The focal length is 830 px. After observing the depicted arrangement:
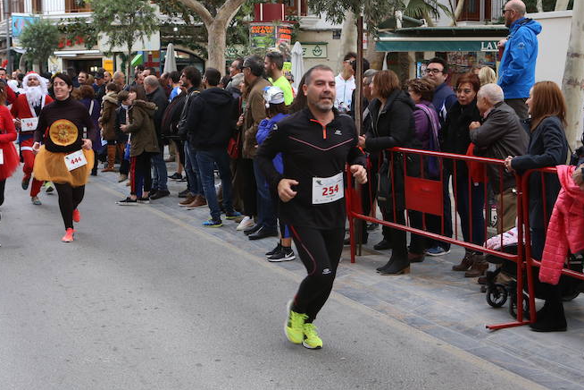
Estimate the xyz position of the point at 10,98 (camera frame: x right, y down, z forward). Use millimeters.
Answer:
(-4829, -1647, 14319)

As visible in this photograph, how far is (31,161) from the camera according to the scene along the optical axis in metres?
13.3

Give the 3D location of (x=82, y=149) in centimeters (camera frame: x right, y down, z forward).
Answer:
(-249, -54, 993)

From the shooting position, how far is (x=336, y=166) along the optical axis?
583 centimetres

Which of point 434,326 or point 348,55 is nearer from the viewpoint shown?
point 434,326

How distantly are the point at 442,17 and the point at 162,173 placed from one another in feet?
85.7

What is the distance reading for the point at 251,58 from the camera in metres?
9.81

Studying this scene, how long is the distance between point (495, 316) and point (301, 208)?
6.30 ft

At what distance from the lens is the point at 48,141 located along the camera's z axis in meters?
9.84

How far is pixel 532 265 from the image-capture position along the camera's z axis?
19.9 ft

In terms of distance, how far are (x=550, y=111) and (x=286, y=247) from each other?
11.3 ft

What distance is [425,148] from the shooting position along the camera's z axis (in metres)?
8.19

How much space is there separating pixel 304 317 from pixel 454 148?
3.14 meters

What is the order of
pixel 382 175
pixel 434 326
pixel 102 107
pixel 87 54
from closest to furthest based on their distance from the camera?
pixel 434 326 < pixel 382 175 < pixel 102 107 < pixel 87 54

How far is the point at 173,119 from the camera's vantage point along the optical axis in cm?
1299

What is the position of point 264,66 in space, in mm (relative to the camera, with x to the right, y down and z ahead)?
(-325, -1534, 9925)

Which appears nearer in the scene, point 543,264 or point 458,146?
point 543,264

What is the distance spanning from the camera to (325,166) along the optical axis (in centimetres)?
576

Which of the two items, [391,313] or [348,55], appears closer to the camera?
[391,313]

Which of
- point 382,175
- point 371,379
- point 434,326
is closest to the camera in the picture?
point 371,379

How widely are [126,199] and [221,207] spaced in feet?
6.44

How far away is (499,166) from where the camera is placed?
664 centimetres

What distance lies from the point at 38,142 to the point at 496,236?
19.0ft
